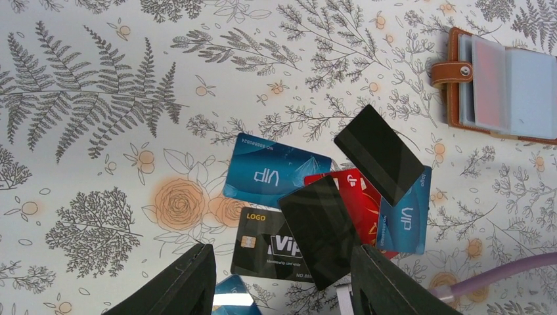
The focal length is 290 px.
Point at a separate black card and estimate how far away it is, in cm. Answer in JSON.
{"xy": [267, 255], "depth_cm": 23.2}
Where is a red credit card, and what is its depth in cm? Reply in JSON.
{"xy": [360, 195], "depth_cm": 25.7}
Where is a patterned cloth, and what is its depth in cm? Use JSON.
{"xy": [140, 79], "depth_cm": 21.9}
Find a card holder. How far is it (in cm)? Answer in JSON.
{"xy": [453, 72], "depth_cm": 27.4}
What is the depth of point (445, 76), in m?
0.28
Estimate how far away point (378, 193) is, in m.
0.26
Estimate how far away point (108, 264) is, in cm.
20.2
